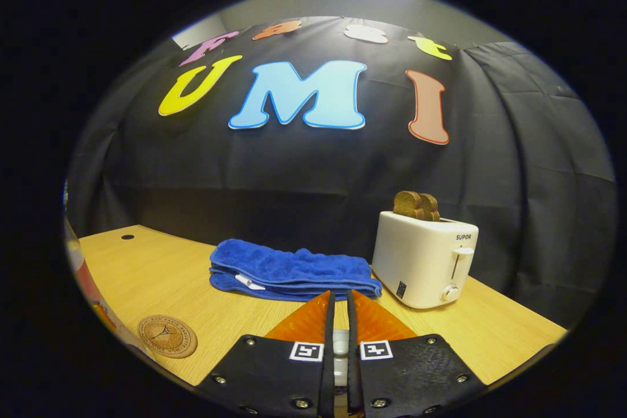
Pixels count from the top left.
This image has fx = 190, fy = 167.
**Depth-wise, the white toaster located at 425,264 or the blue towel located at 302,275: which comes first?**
the white toaster

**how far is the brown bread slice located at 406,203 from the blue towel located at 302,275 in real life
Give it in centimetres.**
around 24.1 cm

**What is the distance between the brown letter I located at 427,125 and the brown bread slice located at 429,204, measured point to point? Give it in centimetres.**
around 32.2 cm

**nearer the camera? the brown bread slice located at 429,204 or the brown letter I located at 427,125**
the brown bread slice

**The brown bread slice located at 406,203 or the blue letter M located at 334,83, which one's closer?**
the brown bread slice

